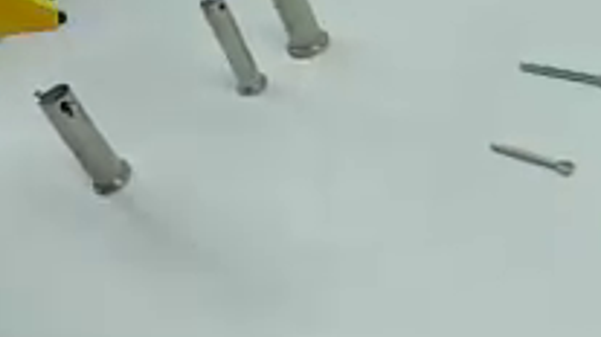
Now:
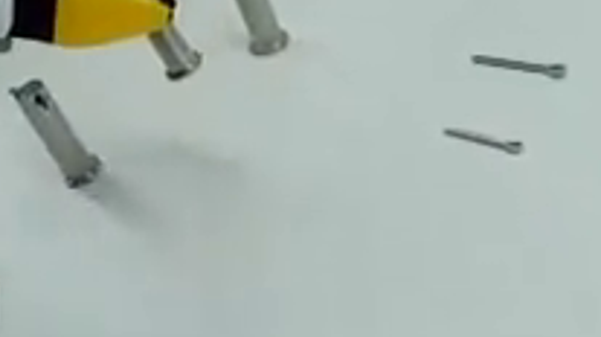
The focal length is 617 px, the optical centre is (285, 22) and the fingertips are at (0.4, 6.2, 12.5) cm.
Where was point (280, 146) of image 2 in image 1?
[316, 156]
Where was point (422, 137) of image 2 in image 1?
[465, 147]
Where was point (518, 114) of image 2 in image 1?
[567, 126]
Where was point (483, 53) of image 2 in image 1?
[532, 62]
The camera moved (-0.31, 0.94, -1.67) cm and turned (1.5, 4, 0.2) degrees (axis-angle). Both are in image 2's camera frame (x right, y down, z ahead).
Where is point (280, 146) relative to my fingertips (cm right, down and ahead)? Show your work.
In image 1: (316, 156)
Lens distortion: small
Without the rotation = (316, 156) rotated by (-1.5, -4, -0.2) degrees = (273, 173)
Disparity in y = 173 - 146 = 27 px
Pixels from centre = 173 - 22 = 151 px
Depth = (focal length × move down - pixels from centre × move ahead) / disparity = (617 × 0.94 - 151 × (-1.67)) / 27 = (579.98 - (-252.17)) / 27 = 832.15 / 27 = 30.8 cm
Right of the camera = (x - centre x) × depth / focal length = (280 - 285) × 30.8 / 617 = -0.2 cm
Down from the camera = (y - centre y) × depth / focal length = (146 - 22) × 30.8 / 617 = 6.2 cm
From the fingertips = (right, down, depth) - fingertips = (-0.2, 6.2, 30.8) - (0.4, 6.2, 12.5) = (-0.6, 0.0, 18.3) cm
Between the fingers? no
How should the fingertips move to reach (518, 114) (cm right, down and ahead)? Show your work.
In image 1: (567, 126)
Lens distortion: too large to triangulate
Depth by eye ≈ 27.1 cm
Right of the camera ≈ 10.8 cm
Down from the camera ≈ 4.3 cm
From the fingertips = (right, down, depth) - fingertips = (10.8, 4.3, 27.1) - (0.4, 6.2, 12.5) = (10.4, -1.9, 14.6) cm
Between the fingers? no
